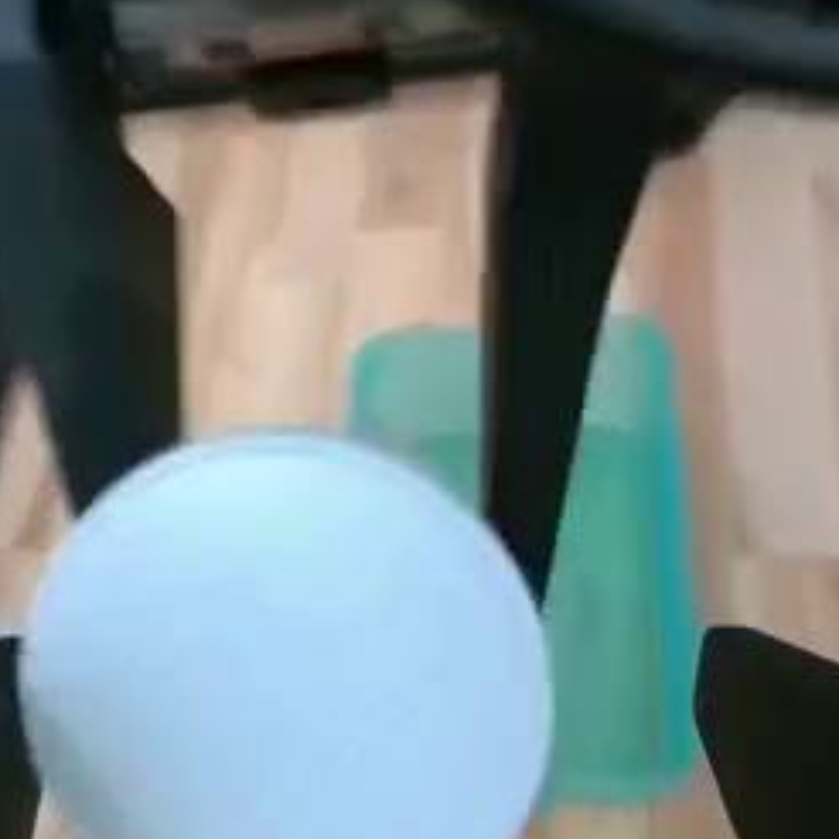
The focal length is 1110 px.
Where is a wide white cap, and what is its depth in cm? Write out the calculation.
Location: (281, 649)
Edge pixels: (22, 692), (550, 692)
Size in the image = 550 - 22 = 528 px
True size ≈ 4.4 cm
Depth = focal length * true size / size in the image = 1110 * 4.4 / 528 = 9.2 cm
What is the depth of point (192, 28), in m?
0.137
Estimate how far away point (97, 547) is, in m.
0.091
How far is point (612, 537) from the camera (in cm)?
46.8
